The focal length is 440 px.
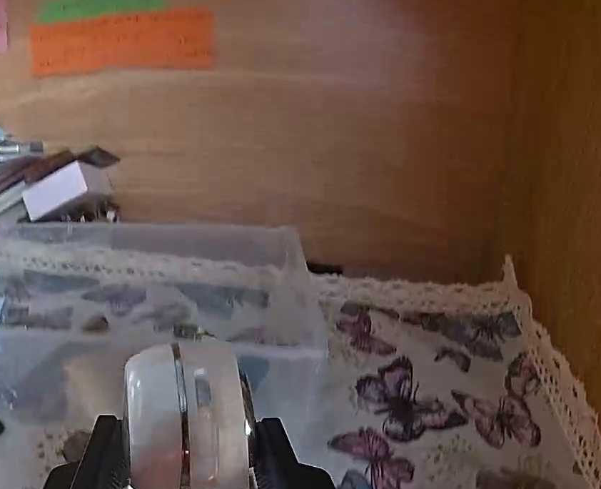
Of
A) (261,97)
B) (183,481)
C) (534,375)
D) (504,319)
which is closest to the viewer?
(183,481)

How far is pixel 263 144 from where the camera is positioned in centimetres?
44.5

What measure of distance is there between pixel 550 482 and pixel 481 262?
29.4cm

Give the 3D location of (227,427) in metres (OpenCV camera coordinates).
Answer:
(-0.017, 0.044, 0.099)

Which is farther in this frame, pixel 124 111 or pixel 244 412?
pixel 124 111

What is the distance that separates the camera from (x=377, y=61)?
41.1 cm

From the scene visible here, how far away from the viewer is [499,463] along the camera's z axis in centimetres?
24.1

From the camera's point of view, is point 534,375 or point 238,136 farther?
point 238,136

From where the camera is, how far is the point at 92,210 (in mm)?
419

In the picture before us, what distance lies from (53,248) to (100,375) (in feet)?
0.718

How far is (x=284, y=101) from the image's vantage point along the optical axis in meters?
0.429

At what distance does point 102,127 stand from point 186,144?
3.75 inches

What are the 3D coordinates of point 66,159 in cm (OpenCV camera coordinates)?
(-22.4, -9.2, 38.9)

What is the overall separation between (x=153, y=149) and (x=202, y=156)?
0.053 meters

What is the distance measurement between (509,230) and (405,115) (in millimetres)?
155

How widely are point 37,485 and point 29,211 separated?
29.5cm

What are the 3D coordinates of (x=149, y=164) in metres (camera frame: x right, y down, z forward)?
(-0.157, -0.089, 0.450)

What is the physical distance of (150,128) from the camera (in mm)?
436

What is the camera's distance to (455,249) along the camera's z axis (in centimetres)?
48.2

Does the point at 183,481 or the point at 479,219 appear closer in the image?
the point at 183,481

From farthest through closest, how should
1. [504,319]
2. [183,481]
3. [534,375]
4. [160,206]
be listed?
[160,206], [504,319], [534,375], [183,481]

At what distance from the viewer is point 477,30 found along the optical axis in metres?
0.391

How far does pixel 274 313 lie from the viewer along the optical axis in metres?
0.371
